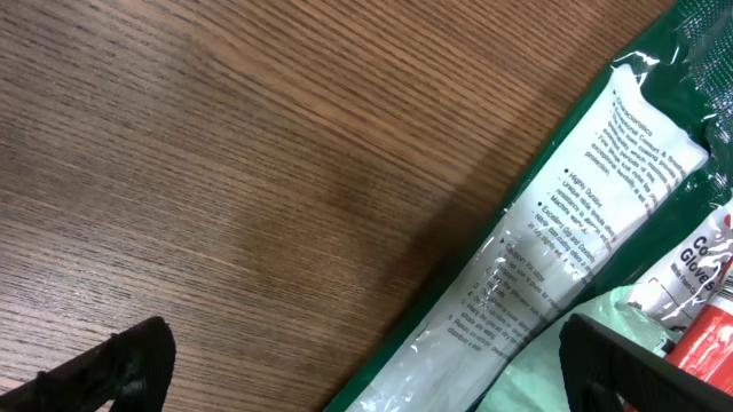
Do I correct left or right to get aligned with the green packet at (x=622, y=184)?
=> right
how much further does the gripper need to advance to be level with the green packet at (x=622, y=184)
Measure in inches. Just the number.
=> 2.2
